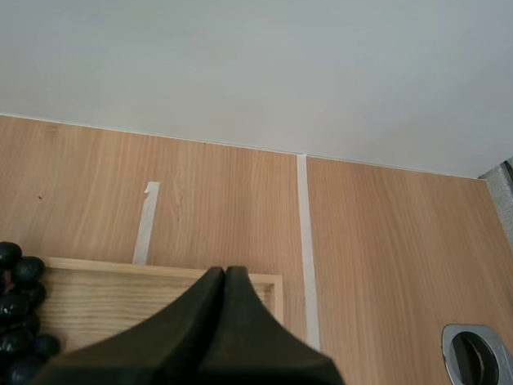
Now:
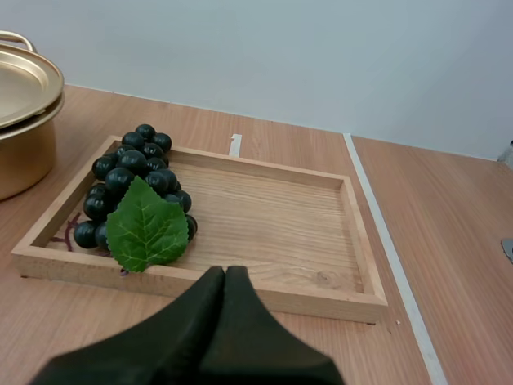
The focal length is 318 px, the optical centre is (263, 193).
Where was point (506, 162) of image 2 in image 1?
[487, 180]
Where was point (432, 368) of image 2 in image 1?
out of view
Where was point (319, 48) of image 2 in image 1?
[260, 71]
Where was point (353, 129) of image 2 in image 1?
[309, 149]
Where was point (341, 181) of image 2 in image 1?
[272, 284]
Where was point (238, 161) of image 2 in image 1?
[144, 273]
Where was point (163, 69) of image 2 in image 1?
[34, 87]
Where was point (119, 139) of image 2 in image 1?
out of view
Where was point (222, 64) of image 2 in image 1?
[120, 86]
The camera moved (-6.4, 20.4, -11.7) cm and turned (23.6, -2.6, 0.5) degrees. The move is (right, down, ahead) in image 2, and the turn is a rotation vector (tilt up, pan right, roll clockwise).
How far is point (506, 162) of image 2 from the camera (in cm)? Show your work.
Match in image 1: (487, 180)
Lens distortion: small
With the camera's turn undone = (487, 180) rotated by (-23.6, 2.6, -0.5) degrees = (527, 316)
Disparity in y = 316 - 162 = 154 px
Pixels from centre = 316 - 193 = 123 px
Depth = (focal length × move down - pixels from centre × move ahead) / disparity = (318 × 20.4 - 123 × (-11.7)) / 154 = (6487.2 - (-1439.1)) / 154 = 7926.3 / 154 = 51.5 cm
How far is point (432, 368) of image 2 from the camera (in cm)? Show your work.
Match in image 1: out of view, so can't triangulate
Depth ≈ 22.4 cm
